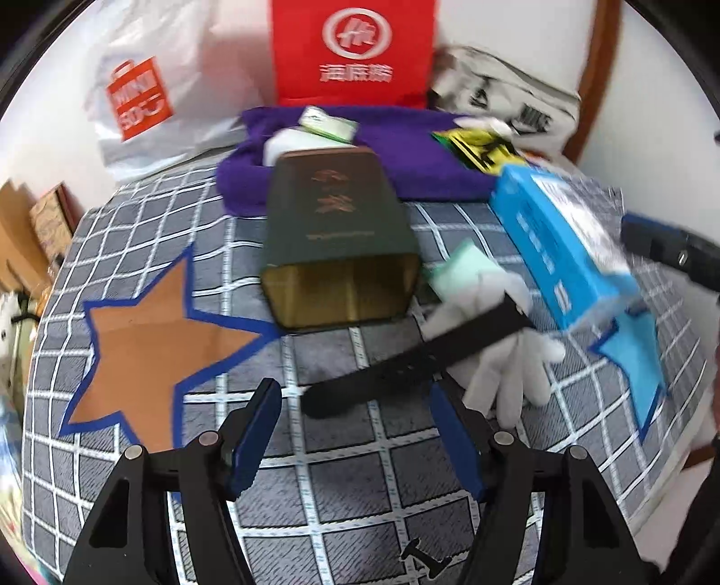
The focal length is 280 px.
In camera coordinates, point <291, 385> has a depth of 15.0 centimeters.
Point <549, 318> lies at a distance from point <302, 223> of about 19.6 centimeters.
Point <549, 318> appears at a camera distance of 18.4 centimeters.
